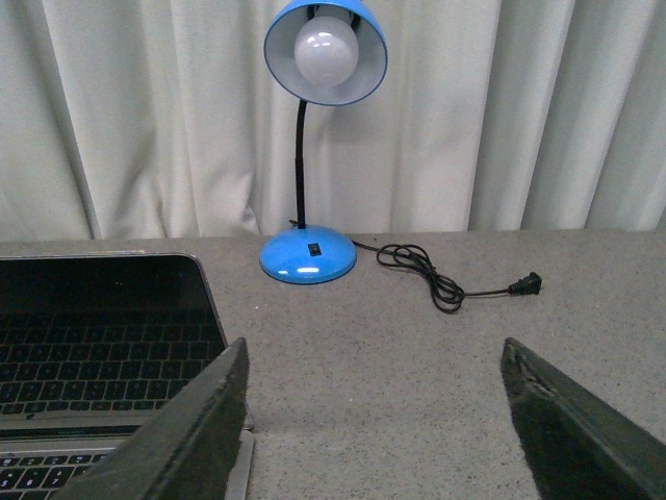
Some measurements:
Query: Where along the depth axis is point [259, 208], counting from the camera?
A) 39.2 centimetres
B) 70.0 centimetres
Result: B
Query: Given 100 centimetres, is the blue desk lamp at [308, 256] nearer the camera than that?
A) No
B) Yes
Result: B
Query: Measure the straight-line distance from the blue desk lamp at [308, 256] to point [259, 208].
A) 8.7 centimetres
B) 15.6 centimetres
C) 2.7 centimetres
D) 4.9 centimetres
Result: B
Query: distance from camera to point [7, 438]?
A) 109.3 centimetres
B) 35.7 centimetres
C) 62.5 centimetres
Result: B
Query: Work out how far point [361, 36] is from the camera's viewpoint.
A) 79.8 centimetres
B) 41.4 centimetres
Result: B
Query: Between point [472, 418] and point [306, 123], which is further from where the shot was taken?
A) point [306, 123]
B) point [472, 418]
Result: A
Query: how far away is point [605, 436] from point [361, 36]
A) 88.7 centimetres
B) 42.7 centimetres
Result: B
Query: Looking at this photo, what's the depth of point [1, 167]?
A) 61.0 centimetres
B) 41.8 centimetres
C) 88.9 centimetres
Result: A
